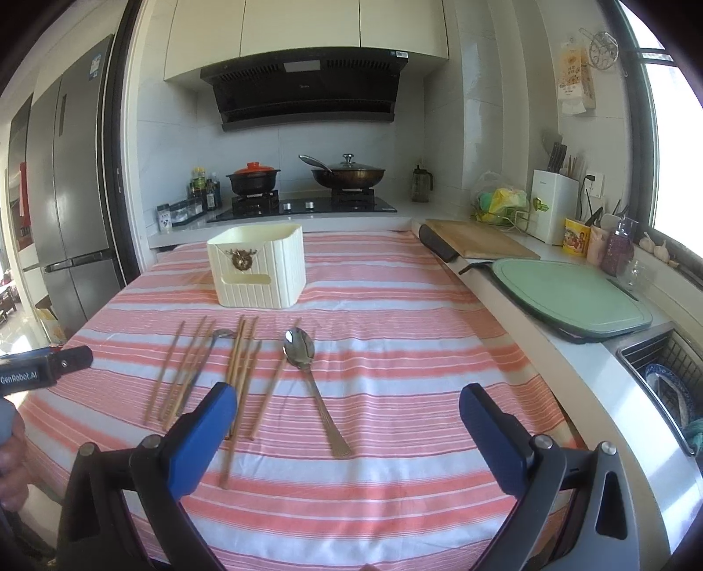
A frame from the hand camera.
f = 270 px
Q1. Report the depth value at point (548, 475).
A1. 0.046 meters

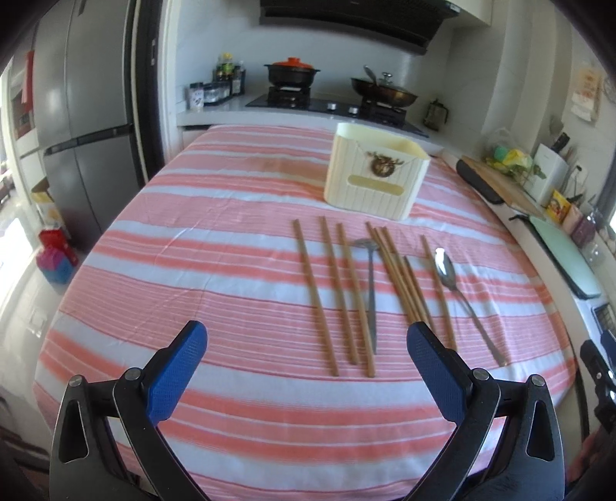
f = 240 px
Q2. Report the depth value at point (269, 160).
A2. 0.507 meters

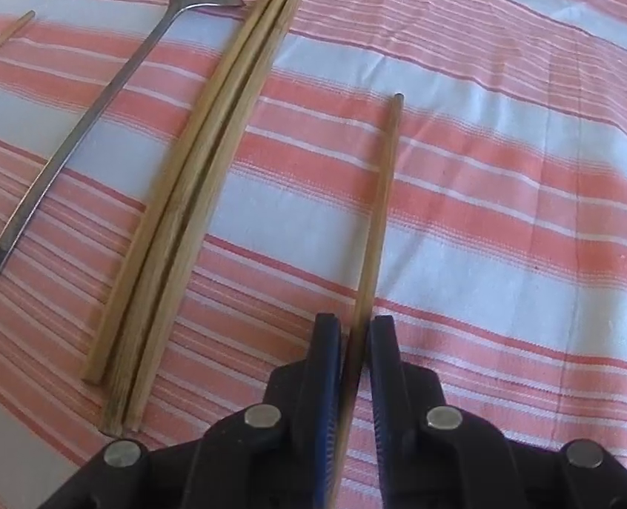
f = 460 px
Q3. Report the depth value at point (501, 315).
A3. 0.131 meters

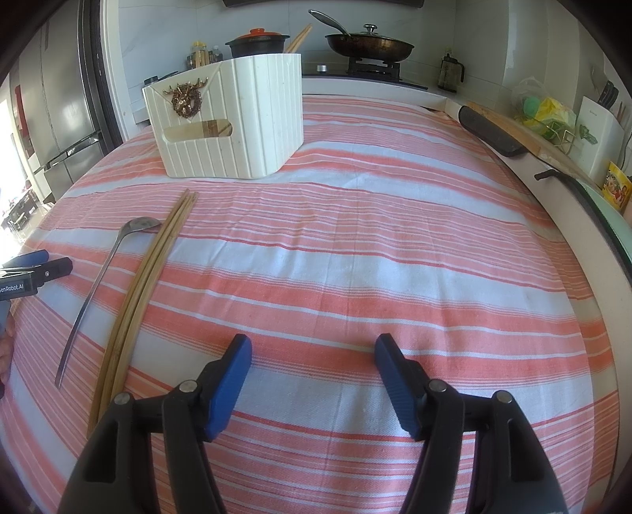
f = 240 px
Q4. Report the depth value at point (238, 370).
A4. 0.094 meters

